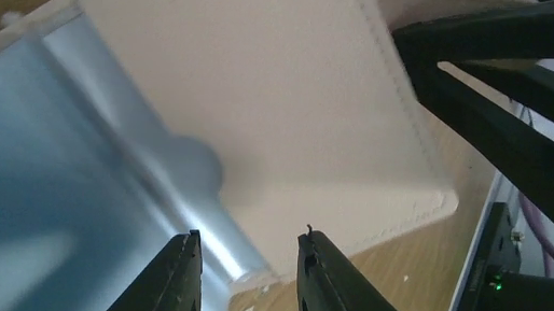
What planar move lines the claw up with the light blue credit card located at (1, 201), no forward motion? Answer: left: 55 millimetres, then up: 13 millimetres
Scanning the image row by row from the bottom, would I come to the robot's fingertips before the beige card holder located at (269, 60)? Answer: yes
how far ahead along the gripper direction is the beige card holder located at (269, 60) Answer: 27 millimetres
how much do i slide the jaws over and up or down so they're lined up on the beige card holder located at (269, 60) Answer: right: 5 millimetres, then up: 38 millimetres
